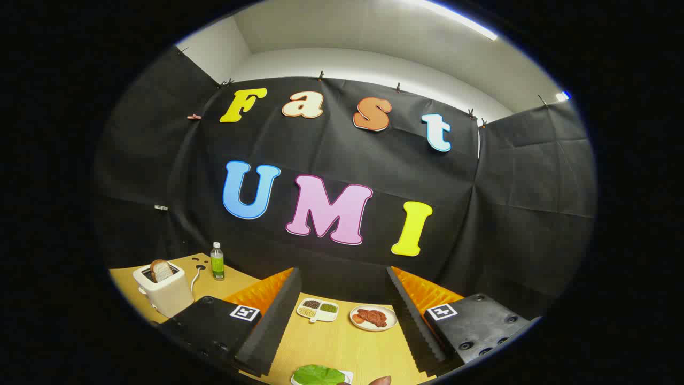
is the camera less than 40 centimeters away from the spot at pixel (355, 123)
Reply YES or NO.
NO.
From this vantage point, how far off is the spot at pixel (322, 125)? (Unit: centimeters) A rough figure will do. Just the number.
81
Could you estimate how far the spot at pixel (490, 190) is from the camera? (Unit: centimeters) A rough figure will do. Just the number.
74
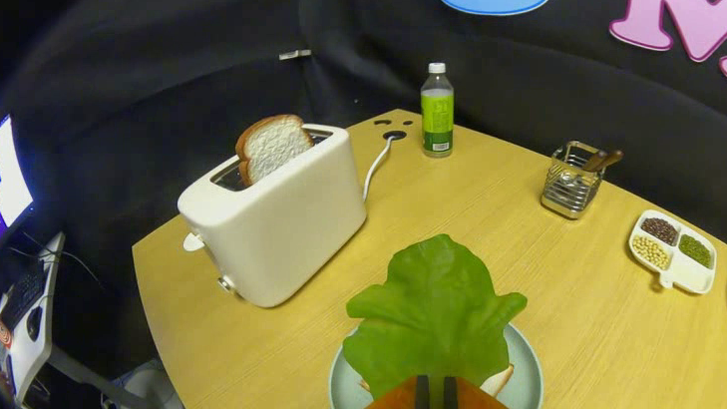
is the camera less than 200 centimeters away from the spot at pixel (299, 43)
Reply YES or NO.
YES.
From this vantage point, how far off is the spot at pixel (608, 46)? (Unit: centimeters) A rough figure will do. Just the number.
40
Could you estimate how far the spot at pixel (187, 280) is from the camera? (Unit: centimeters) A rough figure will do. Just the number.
46
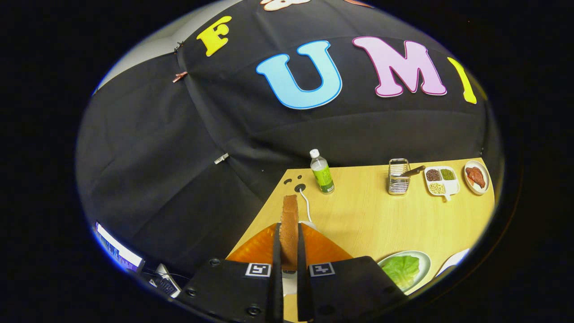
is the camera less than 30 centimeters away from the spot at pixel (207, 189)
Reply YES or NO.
NO.
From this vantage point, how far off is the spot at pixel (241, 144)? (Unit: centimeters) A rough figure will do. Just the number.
83
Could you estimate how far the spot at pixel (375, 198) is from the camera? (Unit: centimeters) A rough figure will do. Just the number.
45
